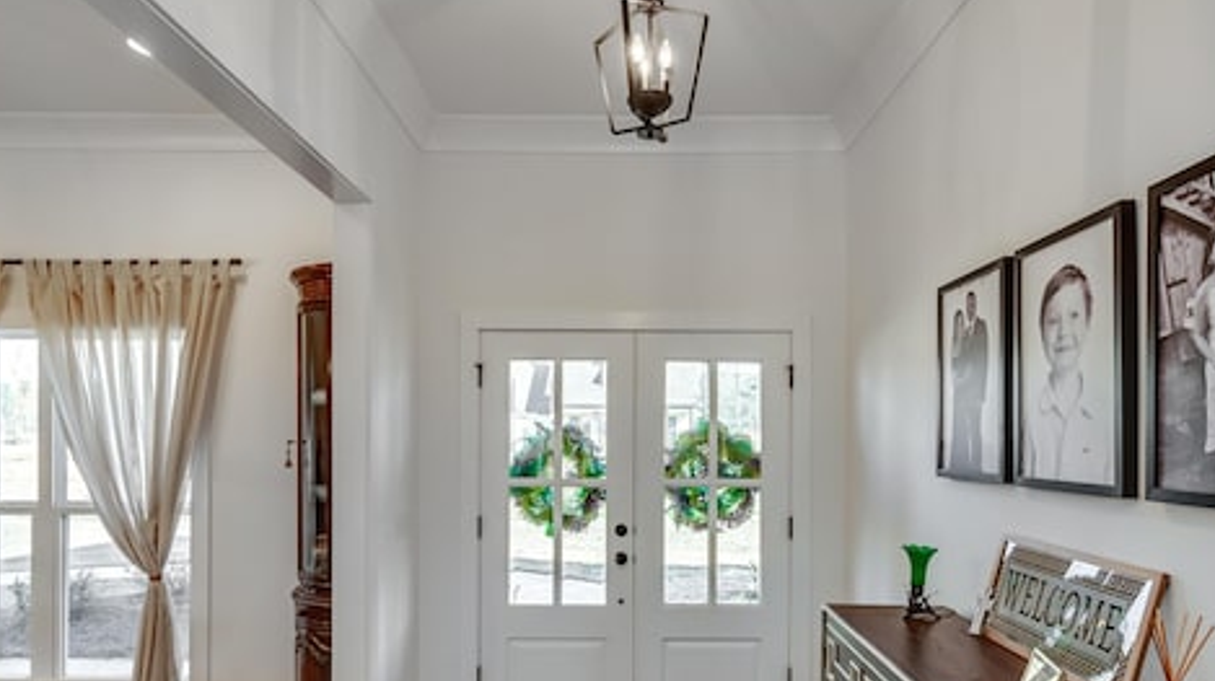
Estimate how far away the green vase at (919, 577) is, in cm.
248.4
